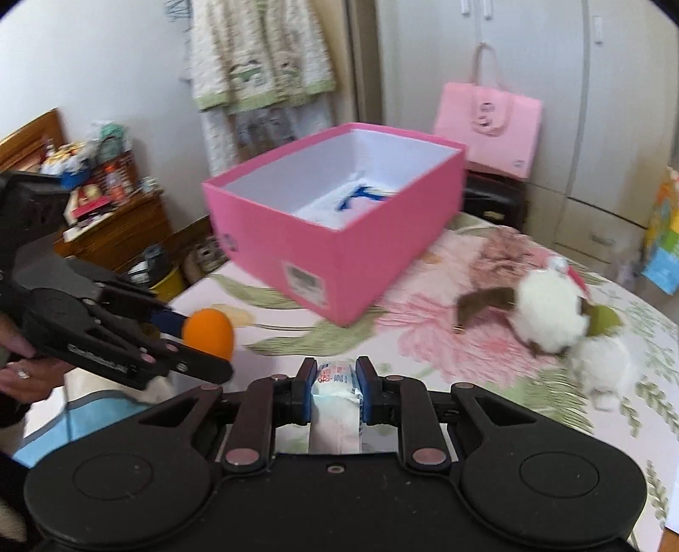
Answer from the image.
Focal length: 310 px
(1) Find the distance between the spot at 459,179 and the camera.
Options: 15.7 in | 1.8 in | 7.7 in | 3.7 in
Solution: 15.7 in
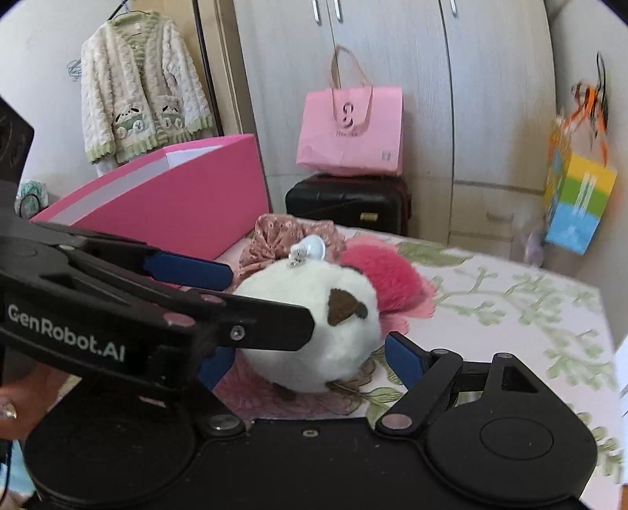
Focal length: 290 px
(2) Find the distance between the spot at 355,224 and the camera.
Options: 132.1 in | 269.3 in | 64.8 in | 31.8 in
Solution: 31.8 in
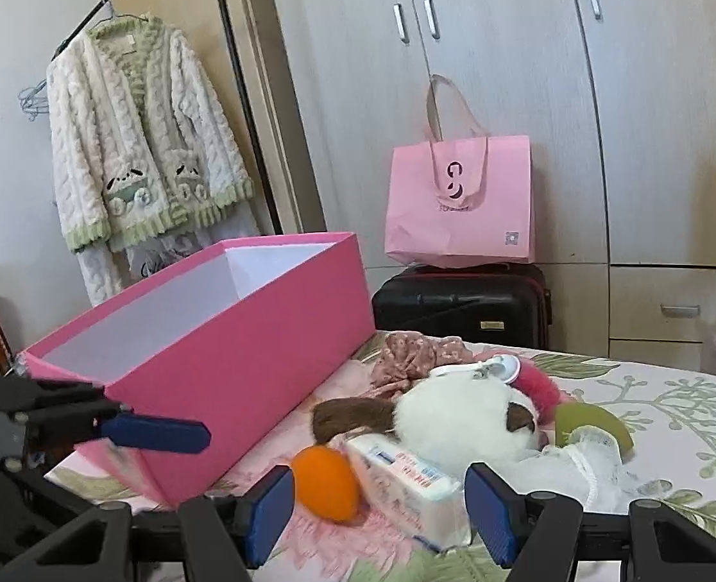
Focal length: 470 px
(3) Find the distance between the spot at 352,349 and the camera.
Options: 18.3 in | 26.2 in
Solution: 18.3 in
